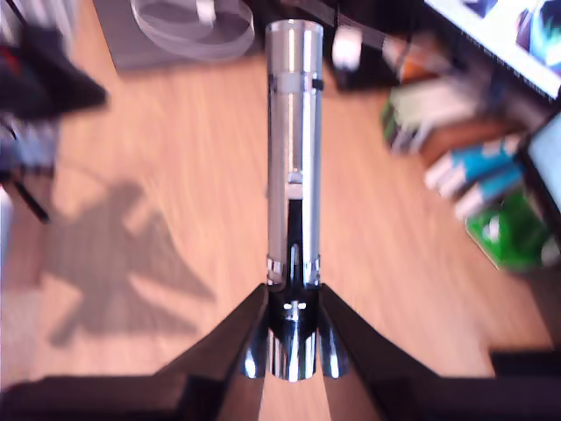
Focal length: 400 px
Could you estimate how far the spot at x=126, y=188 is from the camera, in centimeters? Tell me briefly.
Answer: The estimated depth of the spot at x=126, y=188 from the camera is 46.5 centimeters.
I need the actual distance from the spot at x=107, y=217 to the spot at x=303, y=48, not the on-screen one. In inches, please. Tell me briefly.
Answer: The 3D distance between the spot at x=107, y=217 and the spot at x=303, y=48 comes to 15.2 inches.
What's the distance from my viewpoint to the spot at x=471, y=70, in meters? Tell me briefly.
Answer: In camera coordinates, the spot at x=471, y=70 has a depth of 0.649 meters.
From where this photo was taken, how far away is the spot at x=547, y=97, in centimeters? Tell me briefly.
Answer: The spot at x=547, y=97 lies at roughly 48.0 centimeters from the camera.
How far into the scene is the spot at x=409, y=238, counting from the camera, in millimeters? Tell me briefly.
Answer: The z-distance from the camera to the spot at x=409, y=238 is 501 millimeters.
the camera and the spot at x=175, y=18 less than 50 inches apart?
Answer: yes
